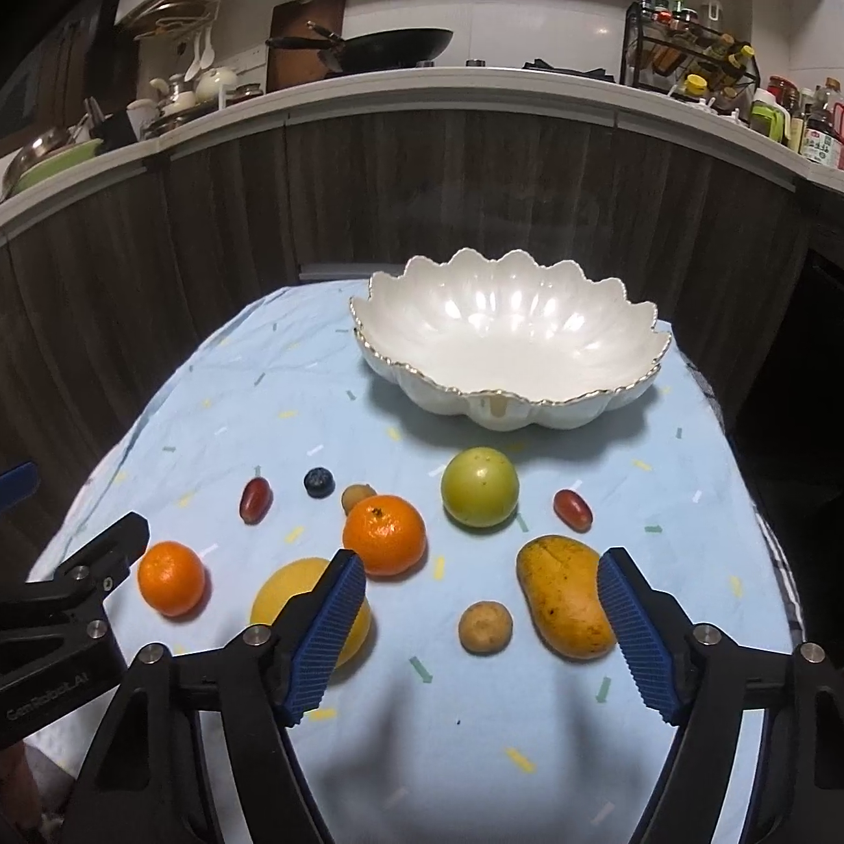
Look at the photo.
**Okay, the green apple versus the white scalloped bowl: which one's closer to the camera?**
The green apple.

**What's the as-the-crow-flies distance from the green apple seen at (x=480, y=479) to the white scalloped bowl seen at (x=512, y=344), in m?**
0.225 m.

**Could a parallel gripper set to 0.02 m close around the green apple?**
No.

**Depth of the lemon seen at (x=299, y=575) from the viewer, in m?**
0.164 m.

